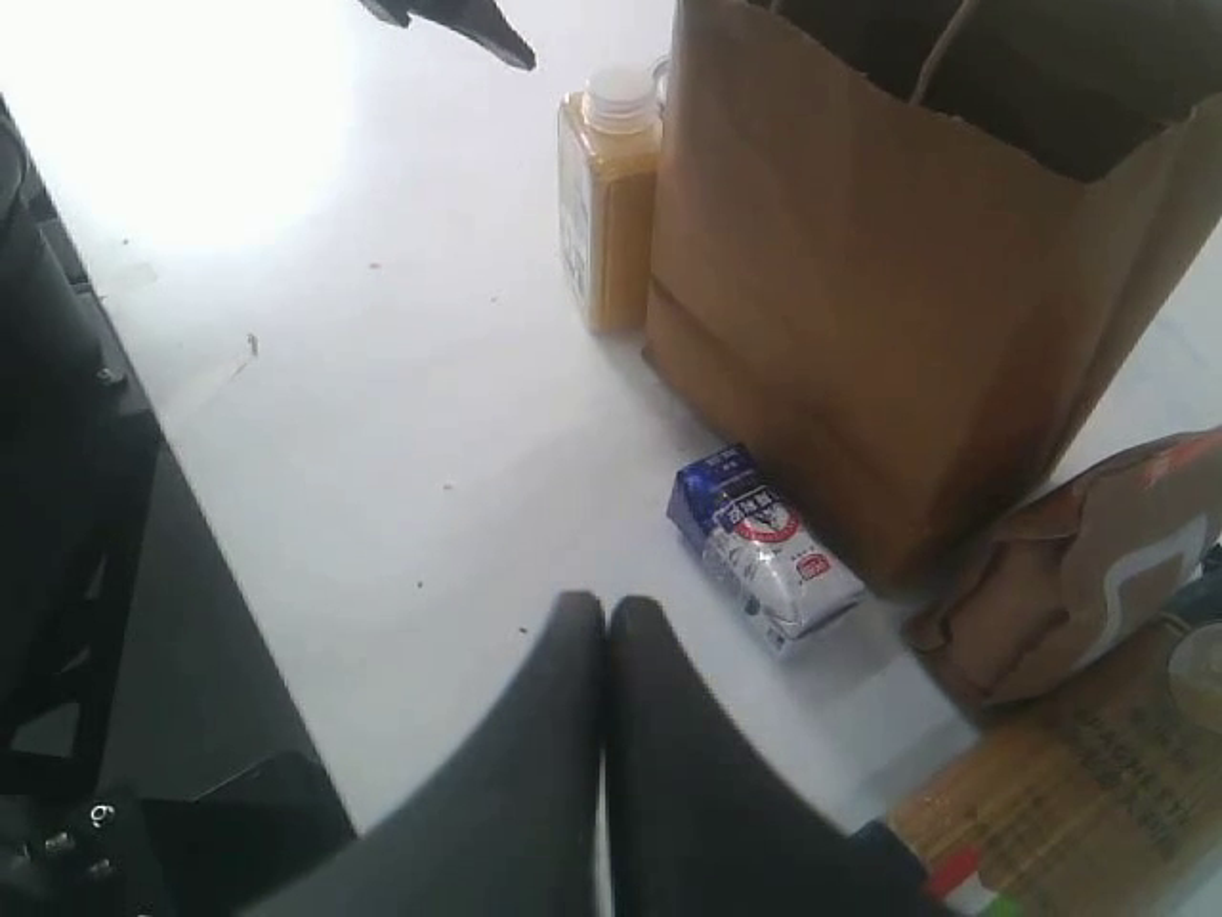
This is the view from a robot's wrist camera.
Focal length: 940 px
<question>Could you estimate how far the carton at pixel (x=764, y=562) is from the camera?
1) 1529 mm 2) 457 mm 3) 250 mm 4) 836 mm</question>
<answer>2</answer>
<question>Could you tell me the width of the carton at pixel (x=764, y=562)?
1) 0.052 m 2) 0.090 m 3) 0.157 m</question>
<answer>1</answer>
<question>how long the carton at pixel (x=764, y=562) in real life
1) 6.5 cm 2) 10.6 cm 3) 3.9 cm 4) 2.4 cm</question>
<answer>2</answer>
